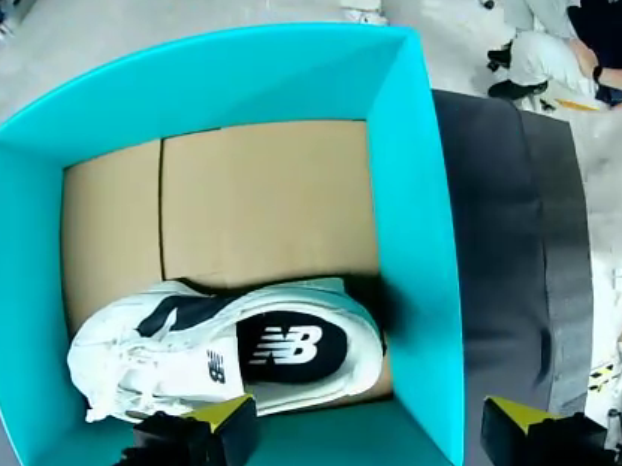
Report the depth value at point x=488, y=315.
About 29.2cm.

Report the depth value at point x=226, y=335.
About 19.3cm.

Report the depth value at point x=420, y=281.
About 19.5cm.

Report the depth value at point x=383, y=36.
About 17.7cm.

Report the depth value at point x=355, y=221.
About 29.3cm.

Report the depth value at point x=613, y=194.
About 99.0cm.

